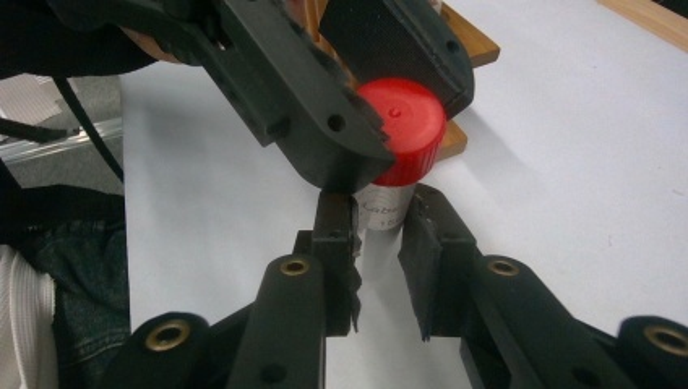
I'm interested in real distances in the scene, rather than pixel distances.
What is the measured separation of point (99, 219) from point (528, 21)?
1.531 ft

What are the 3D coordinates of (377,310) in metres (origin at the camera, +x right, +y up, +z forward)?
(0.019, -0.065, 0.197)

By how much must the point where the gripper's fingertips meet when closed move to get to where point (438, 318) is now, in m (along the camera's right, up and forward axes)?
(0.013, -0.022, -0.033)

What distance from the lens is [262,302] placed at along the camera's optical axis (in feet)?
0.198

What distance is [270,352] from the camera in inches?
1.95

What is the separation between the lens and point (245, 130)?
0.285m

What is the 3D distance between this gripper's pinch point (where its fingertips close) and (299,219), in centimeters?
12.8

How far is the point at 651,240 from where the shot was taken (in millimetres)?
218

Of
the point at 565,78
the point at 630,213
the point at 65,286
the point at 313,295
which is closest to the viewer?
the point at 313,295

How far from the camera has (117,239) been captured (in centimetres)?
31.4

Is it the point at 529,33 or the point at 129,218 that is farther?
the point at 529,33

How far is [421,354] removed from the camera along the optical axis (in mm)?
184

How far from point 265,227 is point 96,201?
0.208 metres

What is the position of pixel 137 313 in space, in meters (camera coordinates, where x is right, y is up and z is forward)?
(-0.117, -0.068, 0.199)

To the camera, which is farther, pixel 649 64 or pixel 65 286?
pixel 649 64

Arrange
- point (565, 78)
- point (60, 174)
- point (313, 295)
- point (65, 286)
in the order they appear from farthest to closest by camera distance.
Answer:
point (60, 174) > point (565, 78) > point (65, 286) > point (313, 295)

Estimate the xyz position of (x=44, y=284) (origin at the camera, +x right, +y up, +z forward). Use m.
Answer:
(-0.228, -0.069, 0.268)

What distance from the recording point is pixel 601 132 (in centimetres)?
27.3

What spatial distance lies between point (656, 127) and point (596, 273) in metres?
0.153

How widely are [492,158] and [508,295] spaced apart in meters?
0.219

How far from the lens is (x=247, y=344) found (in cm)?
5.1

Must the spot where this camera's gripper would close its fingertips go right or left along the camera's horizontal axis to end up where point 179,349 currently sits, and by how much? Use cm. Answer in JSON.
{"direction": "left", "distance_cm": 3.4}

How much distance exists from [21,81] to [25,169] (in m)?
0.338

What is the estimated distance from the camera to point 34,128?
115.7cm

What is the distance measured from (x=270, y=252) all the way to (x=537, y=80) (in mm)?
274

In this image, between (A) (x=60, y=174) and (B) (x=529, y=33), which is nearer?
(B) (x=529, y=33)

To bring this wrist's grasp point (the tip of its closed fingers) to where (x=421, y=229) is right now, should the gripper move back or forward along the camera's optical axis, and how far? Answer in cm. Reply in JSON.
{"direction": "back", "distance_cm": 2.9}
